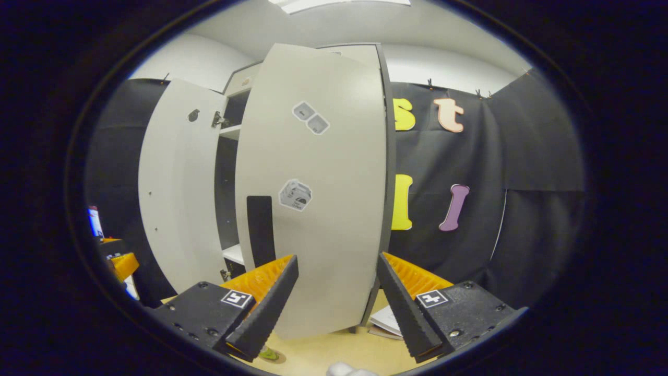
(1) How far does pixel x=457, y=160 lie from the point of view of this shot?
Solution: approximately 716 mm
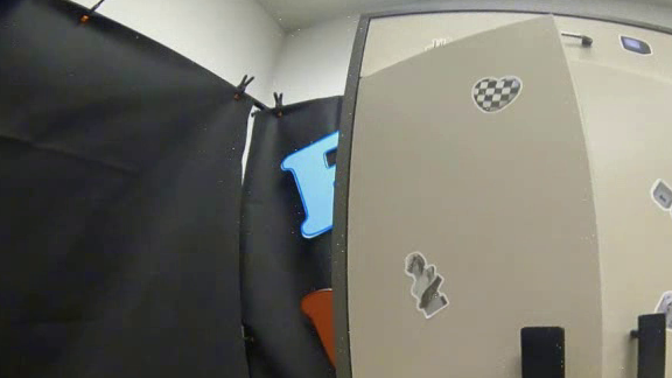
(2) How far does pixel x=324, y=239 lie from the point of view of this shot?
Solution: approximately 1111 mm
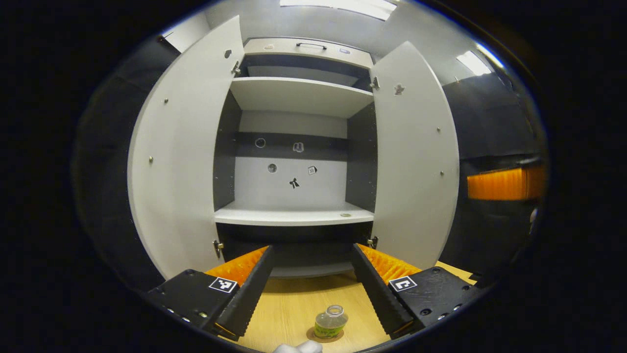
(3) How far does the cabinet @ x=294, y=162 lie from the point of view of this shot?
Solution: approximately 661 mm
